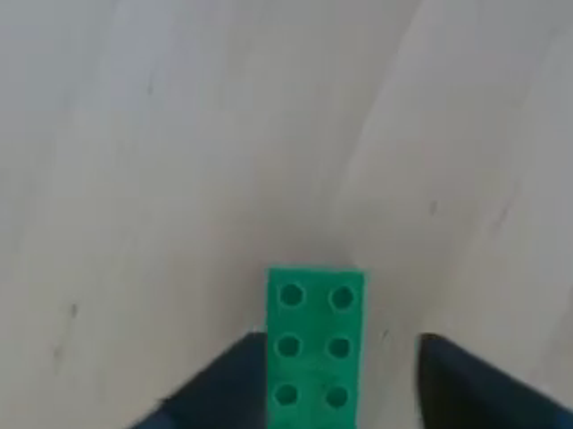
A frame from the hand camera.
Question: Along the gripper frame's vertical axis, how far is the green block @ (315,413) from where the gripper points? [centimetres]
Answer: down: 5.0 centimetres

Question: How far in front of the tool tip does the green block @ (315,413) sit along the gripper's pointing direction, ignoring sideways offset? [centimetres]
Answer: 5.9 centimetres

